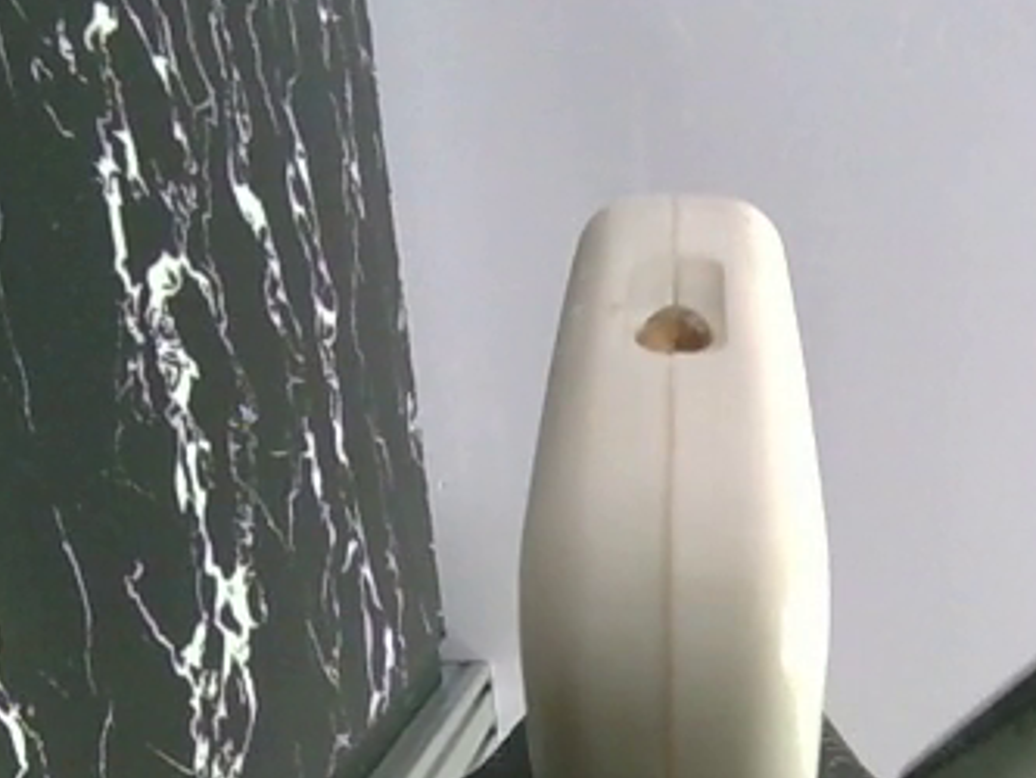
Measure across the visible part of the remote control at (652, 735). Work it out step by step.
Real size ≈ 1.7 cm
Edges: (527, 735), (819, 735)
Apparent size = 819 − 527 = 292 px
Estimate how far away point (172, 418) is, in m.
0.397
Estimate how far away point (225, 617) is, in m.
0.428
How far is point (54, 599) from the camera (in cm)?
32.7
